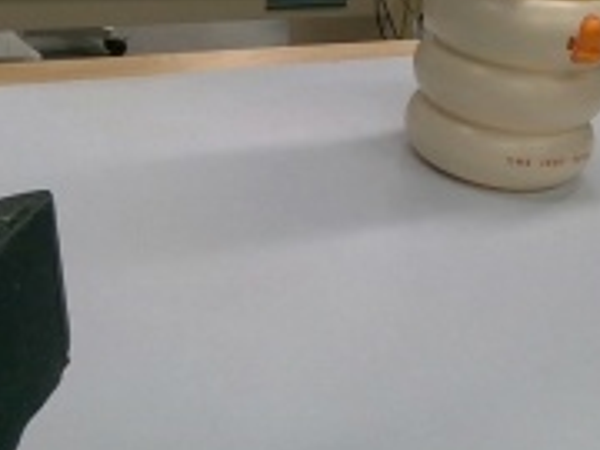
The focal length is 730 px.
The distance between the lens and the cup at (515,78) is 336 mm.
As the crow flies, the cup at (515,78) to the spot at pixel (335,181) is 101 mm.
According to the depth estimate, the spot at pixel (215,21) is 1599 mm from the camera.
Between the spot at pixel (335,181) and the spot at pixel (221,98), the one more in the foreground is the spot at pixel (335,181).
